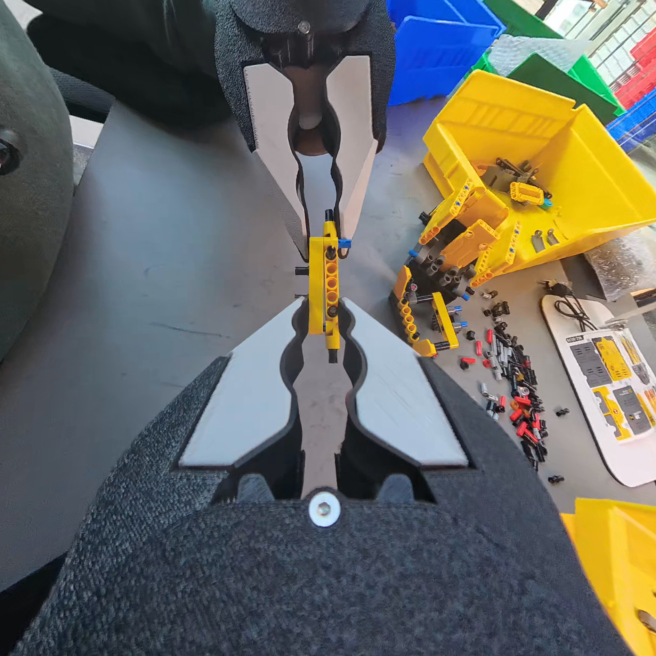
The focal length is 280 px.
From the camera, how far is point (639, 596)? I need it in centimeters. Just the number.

24.4

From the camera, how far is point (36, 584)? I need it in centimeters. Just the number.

11.6

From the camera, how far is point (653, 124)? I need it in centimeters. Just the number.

323.7

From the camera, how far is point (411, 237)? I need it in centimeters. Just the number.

31.7

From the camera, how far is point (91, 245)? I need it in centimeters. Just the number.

18.6

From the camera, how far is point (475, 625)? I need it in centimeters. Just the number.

3.9

